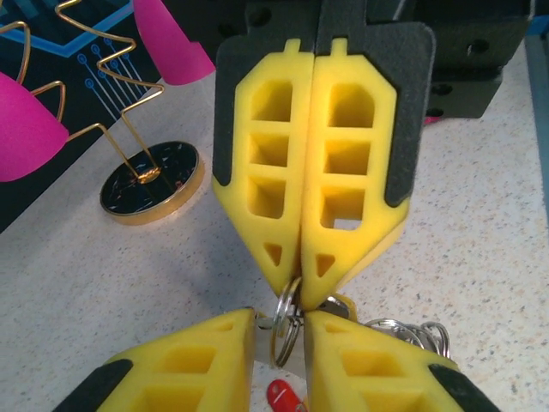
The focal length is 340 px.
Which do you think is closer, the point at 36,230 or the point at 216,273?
the point at 216,273

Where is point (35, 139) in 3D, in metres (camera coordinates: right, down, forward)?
(-0.228, -0.063, 0.315)

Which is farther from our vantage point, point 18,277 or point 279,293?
point 18,277

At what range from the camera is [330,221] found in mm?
98

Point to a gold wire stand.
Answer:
(150,180)

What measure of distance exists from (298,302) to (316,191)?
3.0 centimetres

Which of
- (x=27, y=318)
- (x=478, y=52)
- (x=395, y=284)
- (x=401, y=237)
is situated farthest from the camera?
(x=27, y=318)

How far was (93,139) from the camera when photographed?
0.648 meters

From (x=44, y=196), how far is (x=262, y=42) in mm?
615

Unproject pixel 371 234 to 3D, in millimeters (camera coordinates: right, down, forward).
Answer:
(23, 7, 79)

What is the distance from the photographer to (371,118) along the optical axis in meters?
0.082

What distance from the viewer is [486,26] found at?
9.0 centimetres

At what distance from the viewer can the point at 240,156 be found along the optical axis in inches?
3.46

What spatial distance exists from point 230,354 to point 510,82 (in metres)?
0.525

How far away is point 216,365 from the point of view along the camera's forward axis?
0.064m

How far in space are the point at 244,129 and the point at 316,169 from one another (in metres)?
0.022

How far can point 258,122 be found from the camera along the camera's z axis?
85 mm

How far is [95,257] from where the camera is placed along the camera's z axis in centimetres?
42.6
